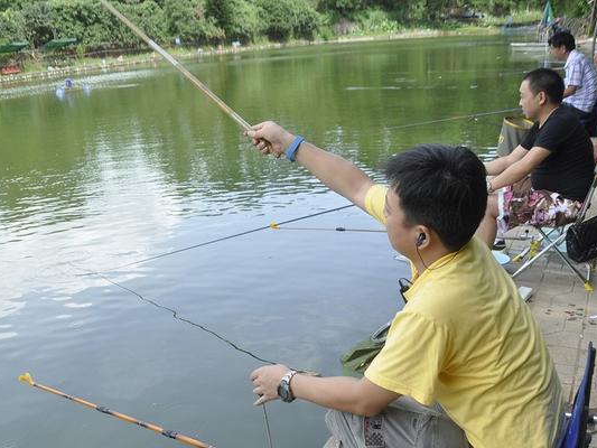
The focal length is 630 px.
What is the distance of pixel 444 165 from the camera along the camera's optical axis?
1.52 m

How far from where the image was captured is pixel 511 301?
5.17 feet

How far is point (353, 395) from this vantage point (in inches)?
63.5

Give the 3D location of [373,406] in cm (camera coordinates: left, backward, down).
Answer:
(-19, -159, 46)

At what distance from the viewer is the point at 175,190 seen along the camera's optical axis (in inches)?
350

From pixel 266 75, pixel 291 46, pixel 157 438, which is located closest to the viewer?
pixel 157 438

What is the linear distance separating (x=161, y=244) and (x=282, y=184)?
8.53 ft

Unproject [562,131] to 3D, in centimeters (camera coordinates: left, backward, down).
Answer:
(-162, -398, -57)

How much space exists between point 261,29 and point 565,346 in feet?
192

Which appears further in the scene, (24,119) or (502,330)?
(24,119)

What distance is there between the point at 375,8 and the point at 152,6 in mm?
27601

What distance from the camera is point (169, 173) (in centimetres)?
1010

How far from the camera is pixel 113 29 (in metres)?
46.9

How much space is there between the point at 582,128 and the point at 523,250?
108cm

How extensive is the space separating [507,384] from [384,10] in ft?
239

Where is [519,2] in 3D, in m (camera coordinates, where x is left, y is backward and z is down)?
(-19.94, -58.49, -20.07)

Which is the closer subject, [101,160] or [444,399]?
[444,399]

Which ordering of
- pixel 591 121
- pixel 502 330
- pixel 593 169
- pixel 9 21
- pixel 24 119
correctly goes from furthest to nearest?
pixel 9 21, pixel 24 119, pixel 591 121, pixel 593 169, pixel 502 330

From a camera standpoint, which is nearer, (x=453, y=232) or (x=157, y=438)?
(x=453, y=232)

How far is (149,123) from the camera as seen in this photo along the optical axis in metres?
15.8

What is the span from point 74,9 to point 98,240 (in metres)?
44.3

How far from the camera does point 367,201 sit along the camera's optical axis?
2197 millimetres

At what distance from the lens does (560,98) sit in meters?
4.09
